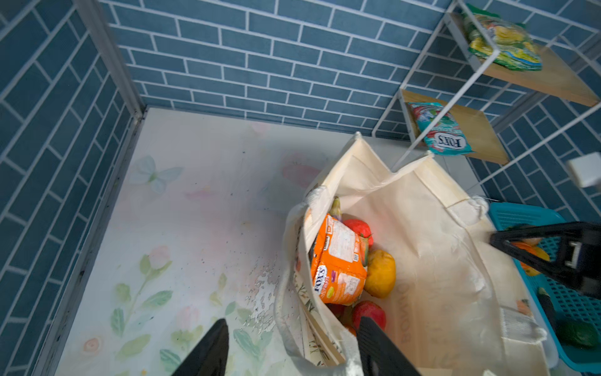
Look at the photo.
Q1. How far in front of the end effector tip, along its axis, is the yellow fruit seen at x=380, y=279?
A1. approximately 22.6 cm

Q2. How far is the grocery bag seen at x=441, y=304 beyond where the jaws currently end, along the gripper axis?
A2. approximately 15.9 cm

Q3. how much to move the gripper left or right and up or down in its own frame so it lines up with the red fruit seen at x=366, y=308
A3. 13.7 cm to the right, then 23.9 cm down

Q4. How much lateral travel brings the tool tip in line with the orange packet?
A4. 7.6 cm to the right

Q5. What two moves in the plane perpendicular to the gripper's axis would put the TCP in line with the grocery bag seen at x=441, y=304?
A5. 23.1 cm to the right, then 18.3 cm down

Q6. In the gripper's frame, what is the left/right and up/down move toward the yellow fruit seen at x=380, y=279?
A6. 16.6 cm to the right, then 20.1 cm down

